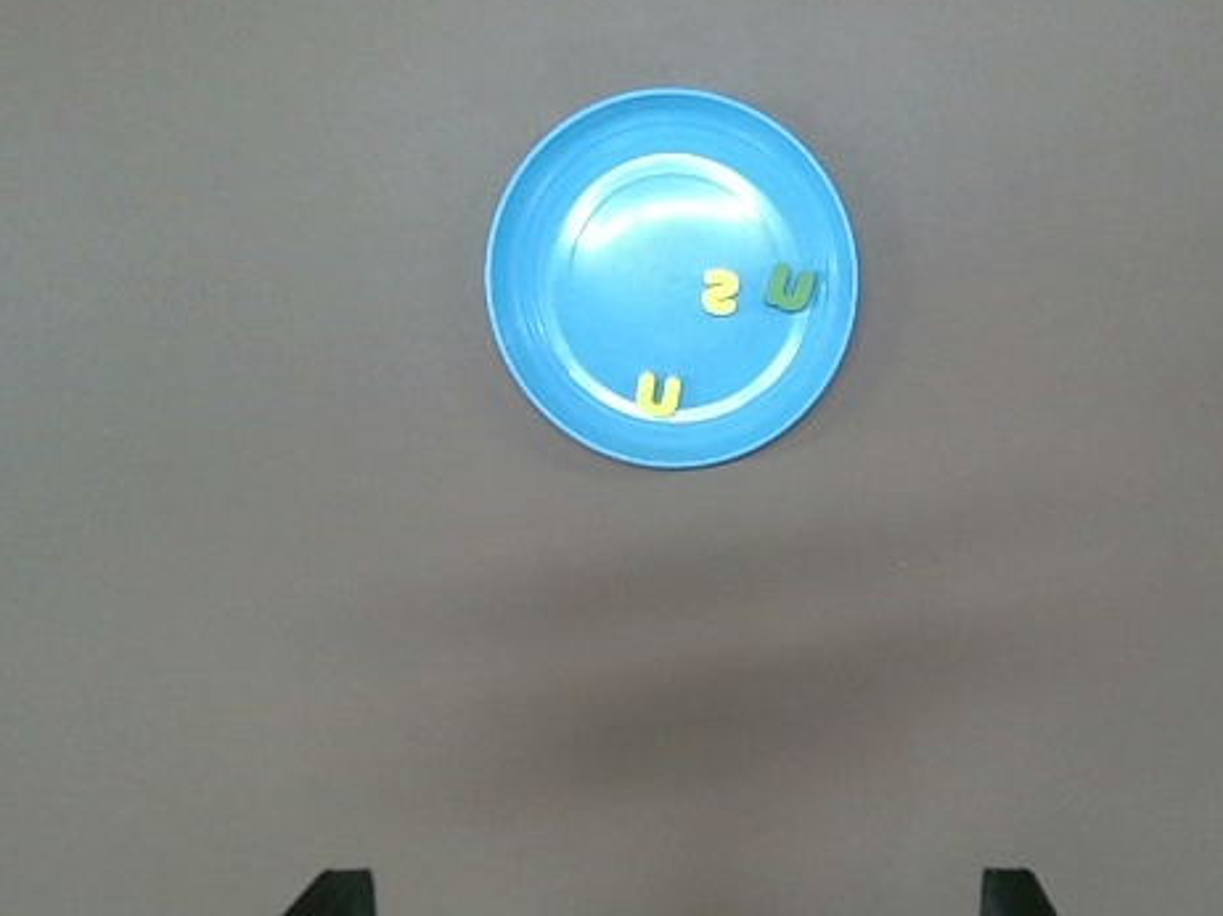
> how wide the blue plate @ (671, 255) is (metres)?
0.196 metres
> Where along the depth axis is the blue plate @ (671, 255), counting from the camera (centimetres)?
56.0 centimetres
